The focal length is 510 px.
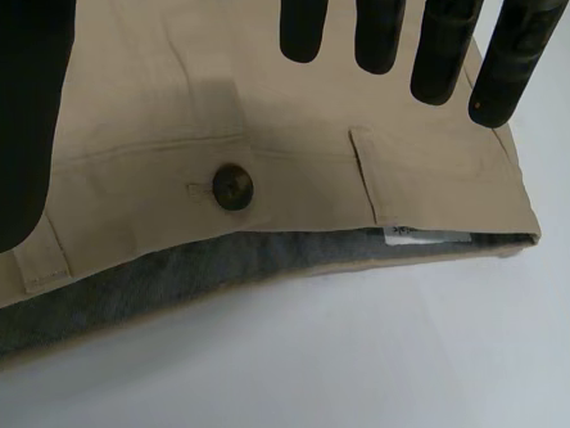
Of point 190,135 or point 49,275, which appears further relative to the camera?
point 190,135

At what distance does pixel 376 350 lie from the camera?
0.232 meters

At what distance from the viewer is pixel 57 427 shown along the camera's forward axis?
152 millimetres

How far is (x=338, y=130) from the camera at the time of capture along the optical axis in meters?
0.260

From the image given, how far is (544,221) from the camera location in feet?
1.193

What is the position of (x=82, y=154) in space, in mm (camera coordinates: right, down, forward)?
(-69, -20, 172)

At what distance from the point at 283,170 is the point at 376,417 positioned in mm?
115

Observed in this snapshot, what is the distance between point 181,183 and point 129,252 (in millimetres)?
34

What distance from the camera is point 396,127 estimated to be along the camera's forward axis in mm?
285

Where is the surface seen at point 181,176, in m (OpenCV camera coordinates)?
(-0.039, -0.014, 0.190)

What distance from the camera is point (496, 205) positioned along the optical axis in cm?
30.6

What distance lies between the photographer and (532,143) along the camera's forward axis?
400 millimetres

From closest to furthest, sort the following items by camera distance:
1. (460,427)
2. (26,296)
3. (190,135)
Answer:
(26,296)
(190,135)
(460,427)

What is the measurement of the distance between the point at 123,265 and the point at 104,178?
3.1 centimetres

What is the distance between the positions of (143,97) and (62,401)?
11.2cm

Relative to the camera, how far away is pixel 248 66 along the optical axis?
0.244 meters

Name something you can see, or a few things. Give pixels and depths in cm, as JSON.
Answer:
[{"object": "small white label", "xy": [420, 233], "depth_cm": 27.6}, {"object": "dark button", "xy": [234, 187], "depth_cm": 20.0}]

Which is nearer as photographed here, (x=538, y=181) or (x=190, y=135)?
(x=190, y=135)
